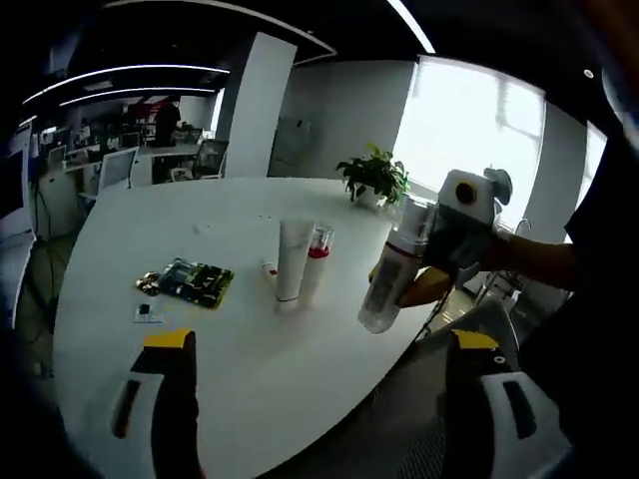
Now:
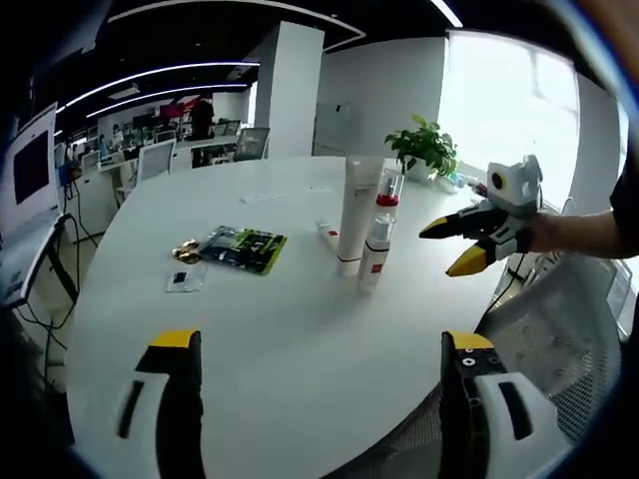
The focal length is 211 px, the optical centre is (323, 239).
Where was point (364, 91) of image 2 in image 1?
[327, 109]
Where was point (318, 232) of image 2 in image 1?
[261, 269]
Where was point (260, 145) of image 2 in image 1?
[218, 158]
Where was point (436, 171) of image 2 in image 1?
[385, 198]
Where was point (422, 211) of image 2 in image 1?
[363, 241]
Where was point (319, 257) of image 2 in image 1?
[262, 294]
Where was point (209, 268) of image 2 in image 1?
[168, 301]
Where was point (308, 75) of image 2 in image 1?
[274, 89]
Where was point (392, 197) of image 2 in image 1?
[323, 249]
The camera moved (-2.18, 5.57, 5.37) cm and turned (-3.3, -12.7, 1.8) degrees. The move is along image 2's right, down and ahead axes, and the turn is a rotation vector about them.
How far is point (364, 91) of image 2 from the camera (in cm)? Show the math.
Match in image 1: (327, 109)
Lens distortion: too large to triangulate
Estimated depth ≈ 261.7 cm
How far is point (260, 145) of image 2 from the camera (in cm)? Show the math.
Match in image 1: (218, 158)
Lens distortion: too large to triangulate
Estimated depth ≈ 196.3 cm
